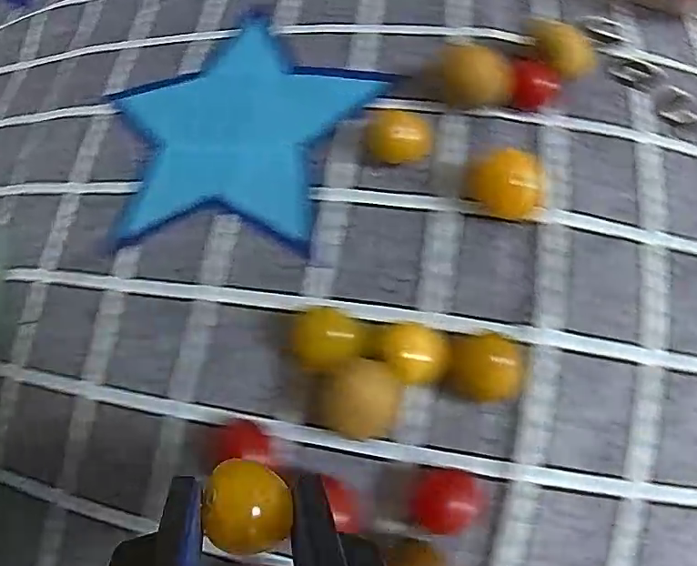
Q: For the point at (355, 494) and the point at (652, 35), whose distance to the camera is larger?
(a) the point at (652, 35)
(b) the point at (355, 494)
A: a
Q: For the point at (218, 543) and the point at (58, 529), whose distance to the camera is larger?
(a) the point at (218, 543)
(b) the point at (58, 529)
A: b
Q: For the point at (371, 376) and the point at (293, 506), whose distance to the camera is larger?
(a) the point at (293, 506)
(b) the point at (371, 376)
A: b
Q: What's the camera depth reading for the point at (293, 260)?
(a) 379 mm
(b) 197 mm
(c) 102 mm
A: b
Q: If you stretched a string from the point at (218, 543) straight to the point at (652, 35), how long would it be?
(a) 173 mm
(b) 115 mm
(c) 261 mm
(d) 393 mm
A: c
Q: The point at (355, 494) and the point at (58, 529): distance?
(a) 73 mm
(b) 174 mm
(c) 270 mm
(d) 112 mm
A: d
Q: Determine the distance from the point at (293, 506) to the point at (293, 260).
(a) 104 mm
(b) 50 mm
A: a
